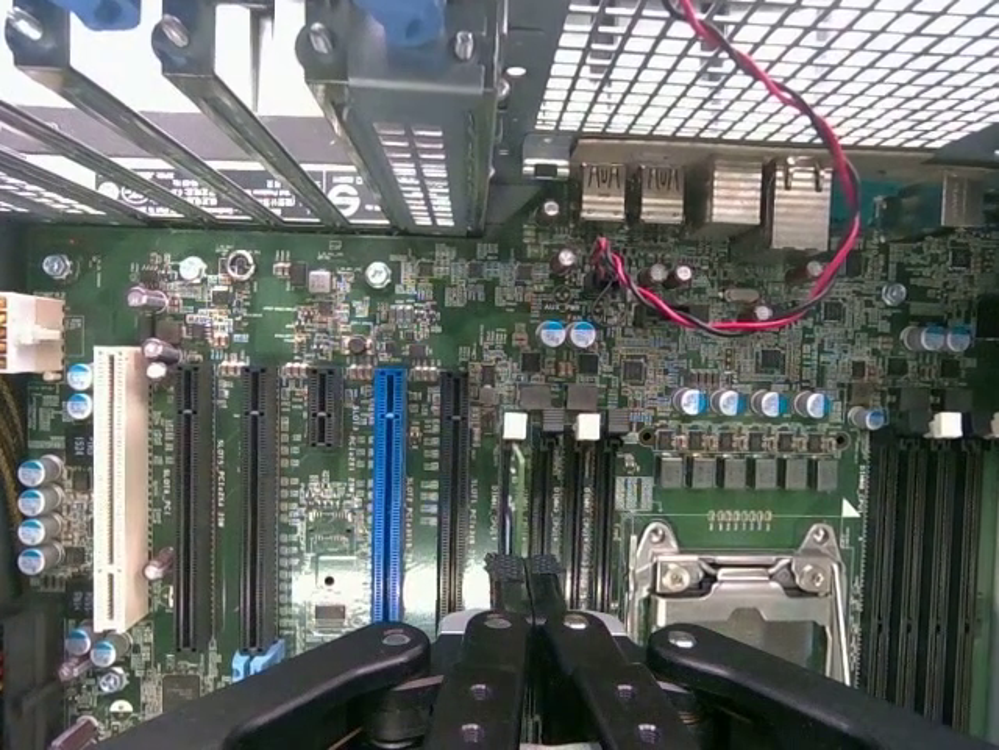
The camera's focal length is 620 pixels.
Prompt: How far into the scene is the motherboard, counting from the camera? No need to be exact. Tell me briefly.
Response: Somewhere near 197 mm.

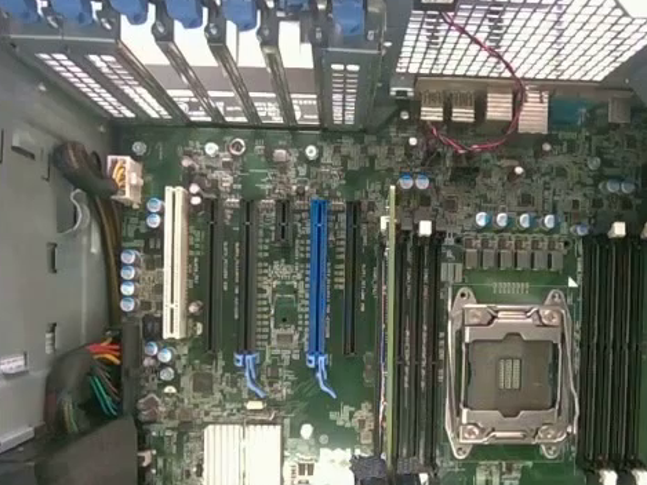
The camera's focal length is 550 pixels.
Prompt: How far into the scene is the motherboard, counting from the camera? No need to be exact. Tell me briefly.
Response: Somewhere near 322 mm.

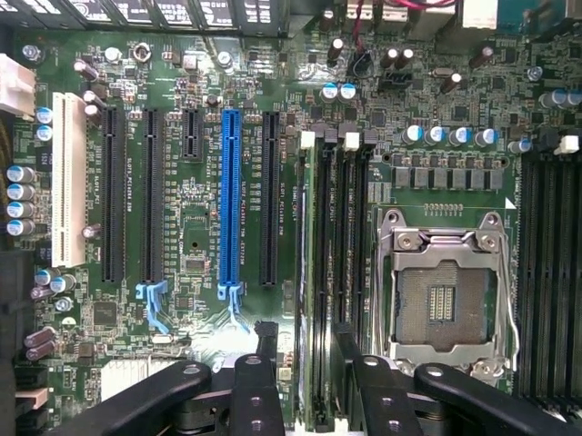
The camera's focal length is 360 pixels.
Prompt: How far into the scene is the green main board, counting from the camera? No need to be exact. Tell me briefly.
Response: Somewhere near 191 mm.

